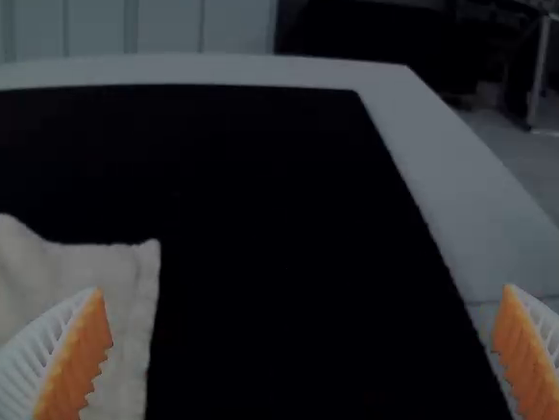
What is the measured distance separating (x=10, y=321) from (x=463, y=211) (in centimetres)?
47.6

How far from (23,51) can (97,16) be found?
60.8 centimetres

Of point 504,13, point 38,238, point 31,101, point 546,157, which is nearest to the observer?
point 38,238

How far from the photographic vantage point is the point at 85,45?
3161mm

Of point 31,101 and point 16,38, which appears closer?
point 31,101

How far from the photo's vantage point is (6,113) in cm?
71.3

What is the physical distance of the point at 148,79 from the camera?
35.19 inches

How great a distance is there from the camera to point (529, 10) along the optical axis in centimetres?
352.0

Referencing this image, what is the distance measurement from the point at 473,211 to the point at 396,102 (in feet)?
1.195

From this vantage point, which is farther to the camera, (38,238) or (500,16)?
(500,16)

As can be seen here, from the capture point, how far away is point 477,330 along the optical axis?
40.0 centimetres

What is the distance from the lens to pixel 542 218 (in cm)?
57.4

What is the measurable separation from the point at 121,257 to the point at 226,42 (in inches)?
120.19

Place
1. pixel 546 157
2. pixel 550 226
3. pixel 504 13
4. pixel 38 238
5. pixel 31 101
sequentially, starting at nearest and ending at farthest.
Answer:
pixel 38 238, pixel 550 226, pixel 31 101, pixel 546 157, pixel 504 13

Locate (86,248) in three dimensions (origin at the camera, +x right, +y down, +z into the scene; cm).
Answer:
(-17.0, 3.3, 43.9)

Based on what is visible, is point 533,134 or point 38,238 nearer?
point 38,238

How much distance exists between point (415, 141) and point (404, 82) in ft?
1.058

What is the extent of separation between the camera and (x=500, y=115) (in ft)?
10.841

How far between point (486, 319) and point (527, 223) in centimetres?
20.4

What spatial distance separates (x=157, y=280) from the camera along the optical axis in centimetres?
40.8

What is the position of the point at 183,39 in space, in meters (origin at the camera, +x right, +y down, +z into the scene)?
(-0.622, -1.098, 3.226)

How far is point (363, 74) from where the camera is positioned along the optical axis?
3.333ft

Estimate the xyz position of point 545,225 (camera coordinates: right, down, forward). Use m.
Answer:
(0.314, 0.017, 0.559)
